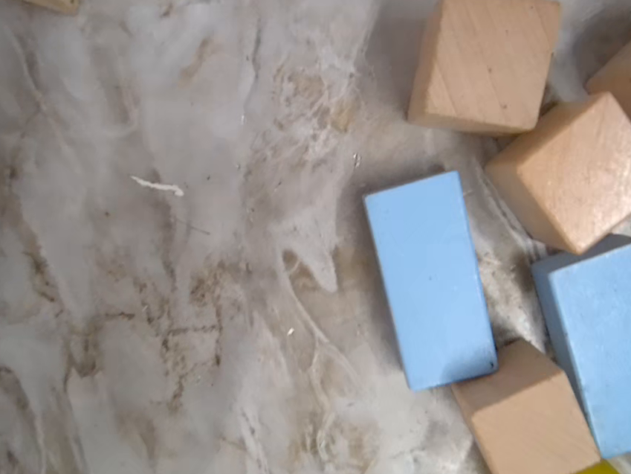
Prompt: Does a 2 in opening suffice to grasp the blue block @ [420, 211] across its width?
Response: yes

Prompt: How long is the blue block @ [420, 211] at its longest point?
Response: roughly 2.4 in

Prompt: Range to the blue block @ [420, 211]?
Response: roughly 5.9 in

